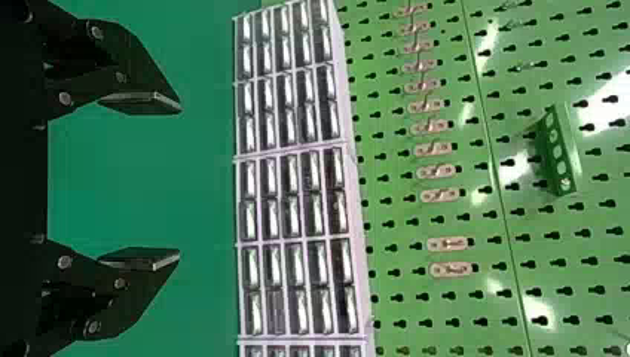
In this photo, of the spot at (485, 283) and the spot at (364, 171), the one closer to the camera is the spot at (485, 283).
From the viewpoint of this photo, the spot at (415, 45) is 29.1in away.
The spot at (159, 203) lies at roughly 17.5in from the camera.
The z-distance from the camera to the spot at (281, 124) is 24.4in.
